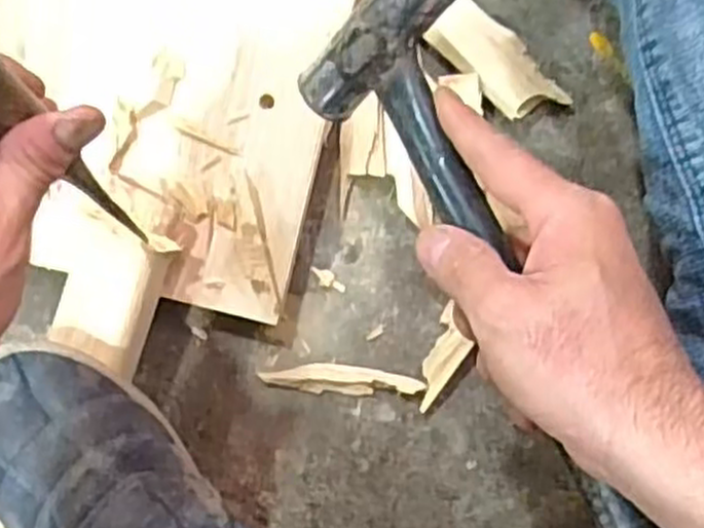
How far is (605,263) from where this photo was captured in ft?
0.931

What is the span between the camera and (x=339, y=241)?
0.534m

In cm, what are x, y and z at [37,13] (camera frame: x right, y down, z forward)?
(-20.0, -15.9, 53.6)

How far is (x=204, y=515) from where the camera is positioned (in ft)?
1.476

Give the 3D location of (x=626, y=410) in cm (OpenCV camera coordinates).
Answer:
(9.0, 4.8, 26.5)

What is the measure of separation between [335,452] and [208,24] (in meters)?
0.282

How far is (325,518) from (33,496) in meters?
0.178

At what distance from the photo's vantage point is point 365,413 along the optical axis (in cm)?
52.5

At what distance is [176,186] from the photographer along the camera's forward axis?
51.7 centimetres

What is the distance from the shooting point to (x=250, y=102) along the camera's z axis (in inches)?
20.29

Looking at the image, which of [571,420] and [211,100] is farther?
[211,100]

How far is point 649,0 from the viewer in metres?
0.374

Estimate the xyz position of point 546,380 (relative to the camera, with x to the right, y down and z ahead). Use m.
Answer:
(0.066, 0.040, 0.277)

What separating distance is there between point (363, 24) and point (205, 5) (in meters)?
0.200

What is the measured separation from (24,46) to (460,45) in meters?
0.277

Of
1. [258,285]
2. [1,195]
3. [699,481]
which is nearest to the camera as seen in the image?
[699,481]

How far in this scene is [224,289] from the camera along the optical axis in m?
0.517

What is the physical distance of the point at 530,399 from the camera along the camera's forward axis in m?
0.282

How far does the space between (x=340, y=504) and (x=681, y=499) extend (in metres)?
0.300

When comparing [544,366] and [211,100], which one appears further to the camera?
[211,100]

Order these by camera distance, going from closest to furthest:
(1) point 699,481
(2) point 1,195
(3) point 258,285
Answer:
1. (1) point 699,481
2. (2) point 1,195
3. (3) point 258,285

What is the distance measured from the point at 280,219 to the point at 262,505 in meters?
0.187

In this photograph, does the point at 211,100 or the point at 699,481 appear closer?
the point at 699,481
